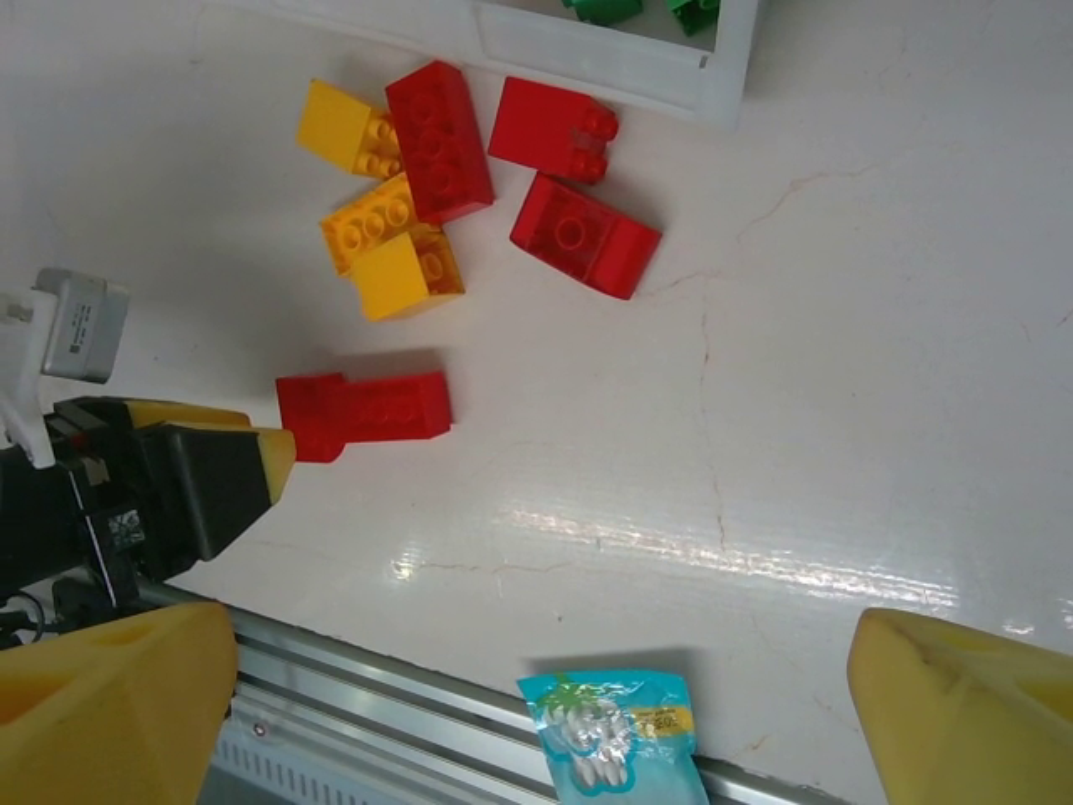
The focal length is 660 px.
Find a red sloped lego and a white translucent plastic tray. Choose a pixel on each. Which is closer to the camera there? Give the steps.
Red sloped lego: at (430, 101), depth ~ 29.3 cm
White translucent plastic tray: at (646, 67), depth ~ 23.2 cm
Comparison: 23.2 < 29.3
Answer: white translucent plastic tray
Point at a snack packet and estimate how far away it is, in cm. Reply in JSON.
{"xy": [616, 728], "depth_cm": 31.8}
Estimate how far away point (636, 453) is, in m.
0.303
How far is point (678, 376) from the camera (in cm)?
28.8
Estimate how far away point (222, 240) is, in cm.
39.5
